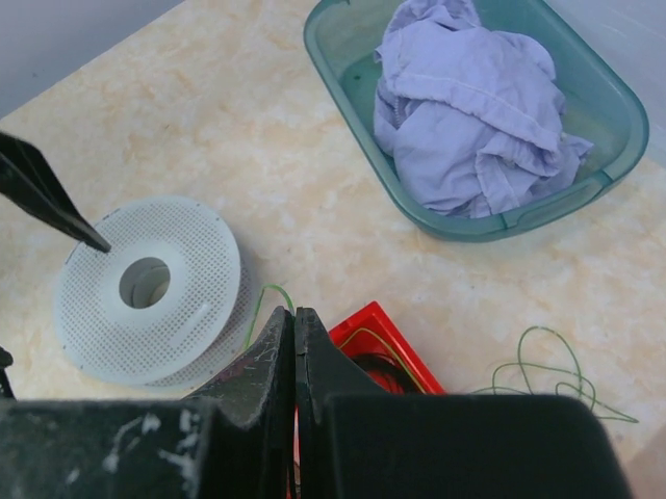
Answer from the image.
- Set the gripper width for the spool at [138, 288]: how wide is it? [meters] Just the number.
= 0.200
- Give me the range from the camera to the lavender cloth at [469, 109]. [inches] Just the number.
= 17.5
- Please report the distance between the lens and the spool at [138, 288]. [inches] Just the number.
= 18.7
